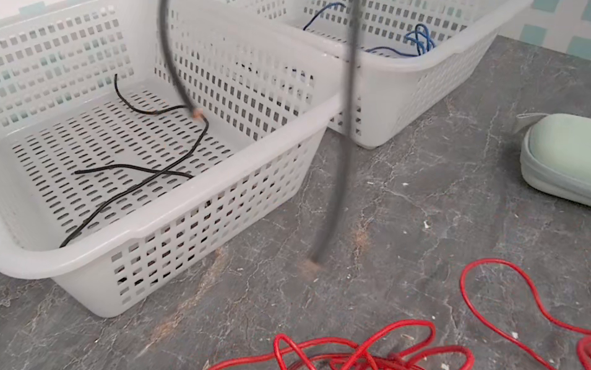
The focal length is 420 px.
Please tell me whether the point at (283,163) or the point at (224,56) is farther from the camera.
Answer:
the point at (224,56)
Compare the point at (341,351) with the point at (266,246): which one is closer to the camera?
Answer:
the point at (341,351)
Kindly provide the distance between the point at (266,246) and the point at (283,163). I need it in centimeters. Round it. Say it as you would aloud.
Answer:
seven centimetres
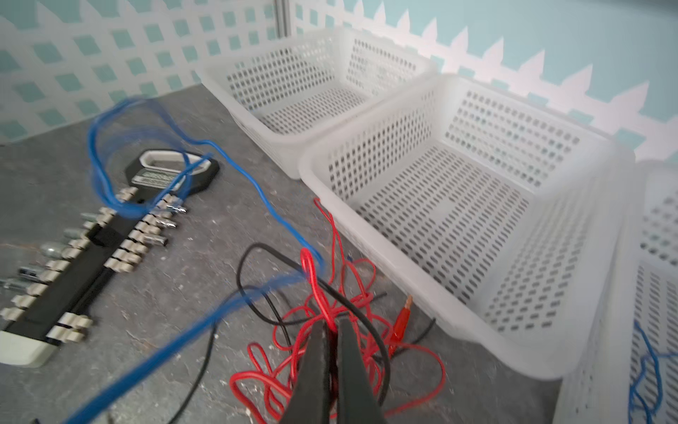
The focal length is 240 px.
Please tell me whether the point at (566,193) or the point at (124,307) is farther from the camera.
Answer:
the point at (566,193)
Compare the point at (225,389) with the point at (321,261): which one is closer to the camera?
Answer:
the point at (225,389)
Kindly provide the distance between the point at (124,307) and the point at (427,48). I need it in centimeters. Round it. Say it as you would aloud.
Answer:
sixty centimetres
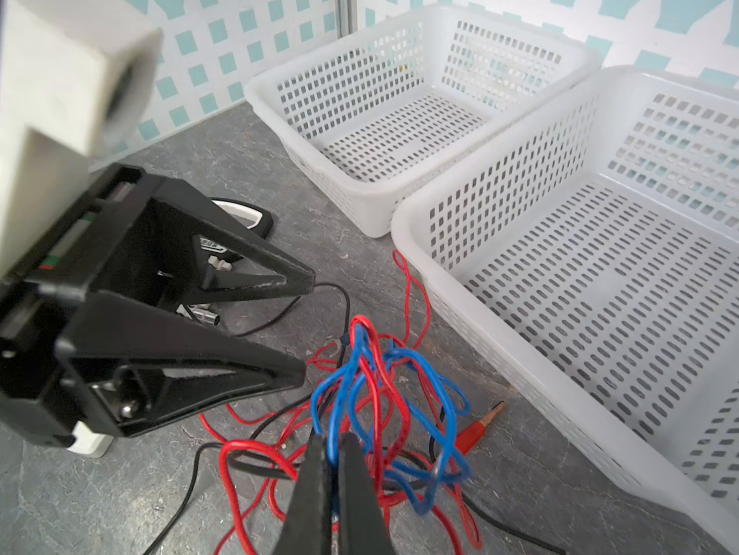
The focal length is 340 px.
Please tell me whether the point at (68,554) or the point at (18,57) is farther from the camera.
Answer:
the point at (68,554)
Compare the point at (220,212) with the point at (262,141): which one is closer to the camera?
Answer:
the point at (220,212)
Kindly provide the distance between the point at (558,531) and the point at (619,495). I need it in centimeters. Round it. Say it as you would aloud.
Answer:
five centimetres
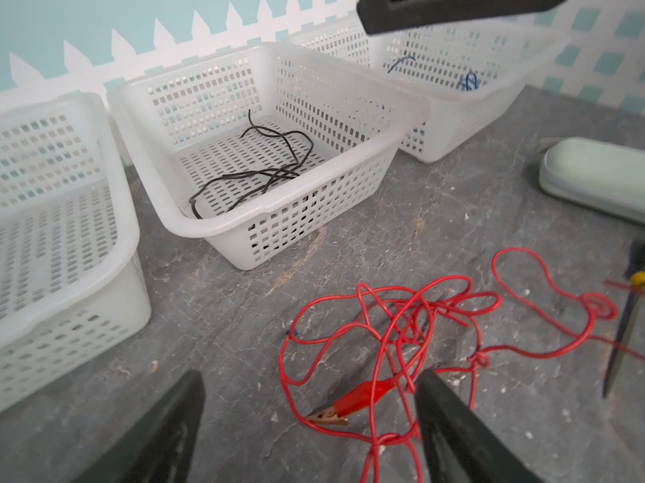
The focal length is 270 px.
Please tell me whether the point at (141,106) or the point at (276,451) is farther from the camera.
Answer:
the point at (141,106)
Compare the point at (338,326) with the point at (194,82): which one is closer to the camera?
Answer:
the point at (338,326)
Kindly provide the distance between the point at (530,391) and the point at (194,82). I need it in centimeters. Round it. Say it as you would aloud.
Answer:
fifty-two centimetres
